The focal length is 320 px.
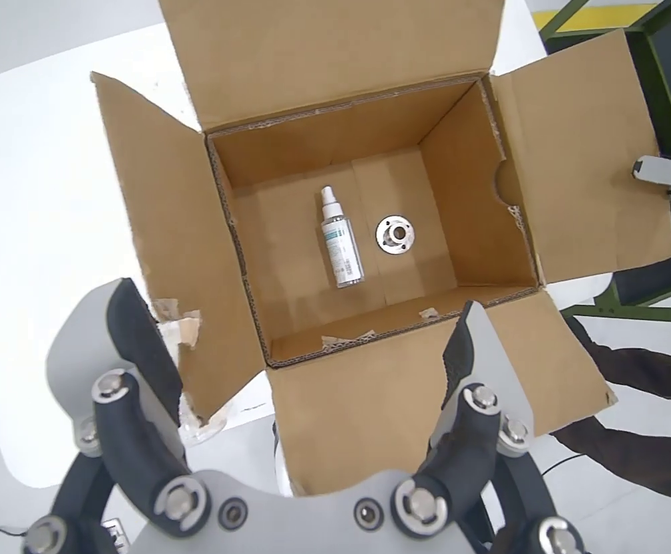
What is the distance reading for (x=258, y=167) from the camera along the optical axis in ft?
1.297

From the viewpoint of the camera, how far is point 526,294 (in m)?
0.339

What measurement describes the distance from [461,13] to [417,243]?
0.263 meters

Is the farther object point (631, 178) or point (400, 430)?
point (631, 178)

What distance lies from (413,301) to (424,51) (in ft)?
0.944

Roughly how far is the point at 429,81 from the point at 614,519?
183.7 cm

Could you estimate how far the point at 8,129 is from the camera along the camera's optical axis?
0.403 m

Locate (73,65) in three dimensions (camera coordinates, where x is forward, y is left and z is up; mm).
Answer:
(427, 390, 318)

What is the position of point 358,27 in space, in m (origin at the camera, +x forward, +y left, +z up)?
(0.289, -0.021, 0.224)

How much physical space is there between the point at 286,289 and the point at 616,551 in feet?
6.094

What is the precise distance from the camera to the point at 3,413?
1.226 ft

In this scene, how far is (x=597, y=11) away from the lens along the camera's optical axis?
1240mm

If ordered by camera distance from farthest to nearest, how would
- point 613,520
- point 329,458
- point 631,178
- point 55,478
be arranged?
point 613,520, point 55,478, point 631,178, point 329,458

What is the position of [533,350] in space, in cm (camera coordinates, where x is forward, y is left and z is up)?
(30.8, -18.5, -6.9)

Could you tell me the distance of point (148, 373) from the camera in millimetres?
88

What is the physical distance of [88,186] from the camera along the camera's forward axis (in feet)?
1.381

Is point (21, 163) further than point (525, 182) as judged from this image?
Yes

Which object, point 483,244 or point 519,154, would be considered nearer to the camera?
point 519,154

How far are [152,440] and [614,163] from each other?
1.392ft

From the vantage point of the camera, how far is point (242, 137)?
0.316m

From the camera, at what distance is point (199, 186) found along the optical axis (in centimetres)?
26.8

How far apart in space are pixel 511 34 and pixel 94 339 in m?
0.772

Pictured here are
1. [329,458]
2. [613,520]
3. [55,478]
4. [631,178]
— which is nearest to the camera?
[329,458]
